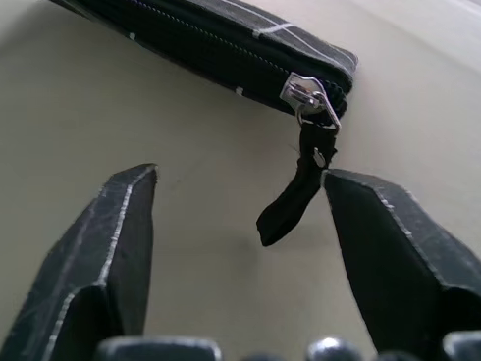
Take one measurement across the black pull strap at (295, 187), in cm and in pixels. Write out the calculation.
Real size ≈ 3.8 cm
Edges: (268, 246), (324, 127)
Size in the image = sqrt((324 - 268)^2 + (246 - 127)^2) = 132 px
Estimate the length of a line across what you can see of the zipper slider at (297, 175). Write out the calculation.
Real size ≈ 4.5 cm
Edges: (287, 233), (316, 79)
Size in the image = sqrt((316 - 287)^2 + (233 - 79)^2) = 157 px
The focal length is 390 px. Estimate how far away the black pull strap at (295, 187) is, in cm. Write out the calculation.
Distance = focal length * real size / size in the image = 390 * 3.8 / 132 = 11.2 cm
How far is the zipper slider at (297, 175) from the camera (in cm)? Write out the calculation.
Distance = focal length * real size / size in the image = 390 * 4.5 / 157 = 11.2 cm
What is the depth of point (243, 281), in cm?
11.1
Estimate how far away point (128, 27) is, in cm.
14.0
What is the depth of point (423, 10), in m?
0.214
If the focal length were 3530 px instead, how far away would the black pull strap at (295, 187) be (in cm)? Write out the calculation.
Distance = focal length * real size / size in the image = 3530 * 3.8 / 132 = 101.6 cm
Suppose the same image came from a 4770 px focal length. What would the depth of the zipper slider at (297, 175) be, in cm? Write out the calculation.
Distance = focal length * real size / size in the image = 4770 * 4.5 / 157 = 136.7 cm
